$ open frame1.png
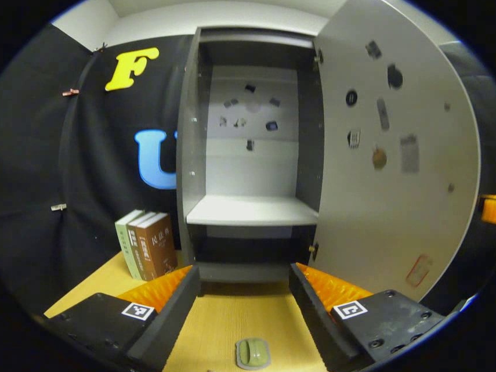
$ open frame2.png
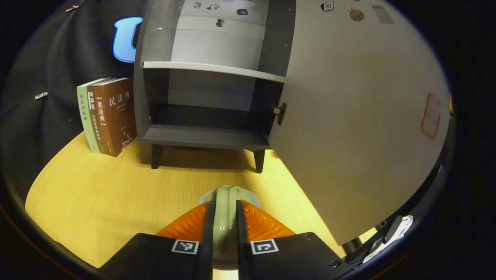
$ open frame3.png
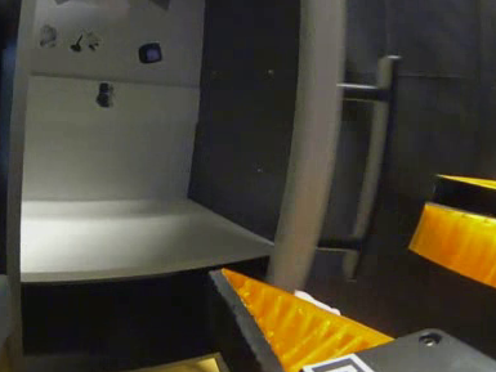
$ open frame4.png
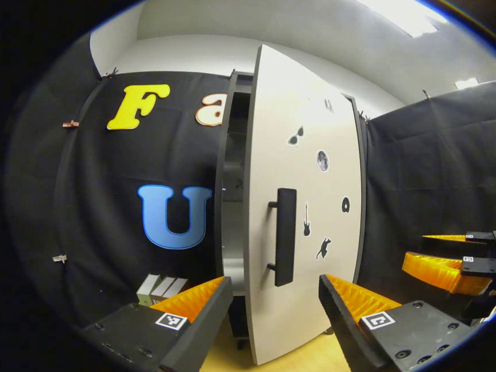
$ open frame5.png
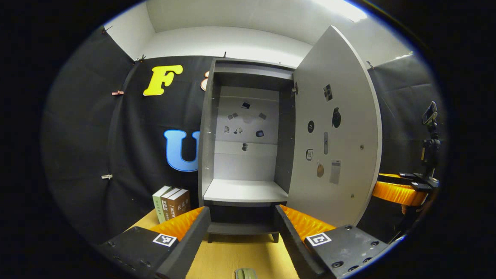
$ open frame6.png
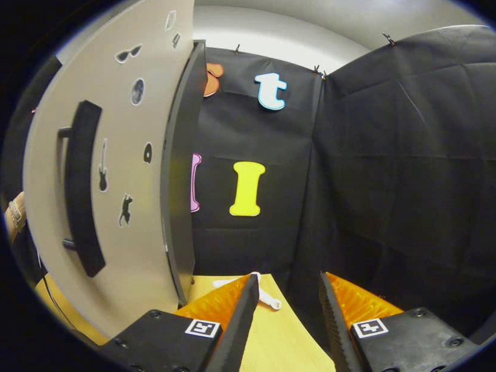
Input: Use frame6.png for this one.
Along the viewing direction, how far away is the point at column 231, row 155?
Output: 38 inches.
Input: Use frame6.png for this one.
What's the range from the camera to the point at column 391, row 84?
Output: 21 inches.
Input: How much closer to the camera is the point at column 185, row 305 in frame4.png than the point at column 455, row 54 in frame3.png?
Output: 43 inches.
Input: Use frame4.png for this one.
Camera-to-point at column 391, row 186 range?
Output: 36 inches.
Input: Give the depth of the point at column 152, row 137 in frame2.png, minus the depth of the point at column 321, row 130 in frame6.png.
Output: -26 inches.
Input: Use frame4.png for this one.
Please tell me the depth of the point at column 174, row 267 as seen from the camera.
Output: 30 inches.
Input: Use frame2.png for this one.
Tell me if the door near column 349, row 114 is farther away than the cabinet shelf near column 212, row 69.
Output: No.
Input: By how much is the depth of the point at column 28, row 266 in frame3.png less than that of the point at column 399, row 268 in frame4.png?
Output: 11 inches.
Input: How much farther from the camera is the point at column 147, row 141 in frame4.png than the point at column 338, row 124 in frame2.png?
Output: 24 inches.
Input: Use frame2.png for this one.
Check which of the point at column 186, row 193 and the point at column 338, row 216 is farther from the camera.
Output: The point at column 186, row 193.
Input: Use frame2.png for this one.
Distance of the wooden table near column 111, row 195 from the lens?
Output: 10 inches.
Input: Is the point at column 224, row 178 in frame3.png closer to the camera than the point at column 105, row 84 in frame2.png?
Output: No.
